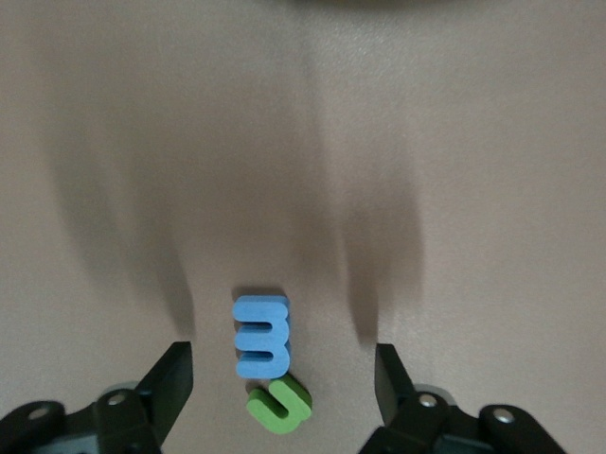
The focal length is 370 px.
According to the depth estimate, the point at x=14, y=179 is 15.7cm from the camera.
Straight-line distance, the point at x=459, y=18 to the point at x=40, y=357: 23.5cm.
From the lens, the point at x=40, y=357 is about 17.4cm away.
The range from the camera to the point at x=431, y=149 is 14.5cm.
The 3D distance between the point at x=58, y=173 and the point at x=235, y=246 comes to 8.2cm.
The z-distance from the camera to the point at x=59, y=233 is 16.1cm.
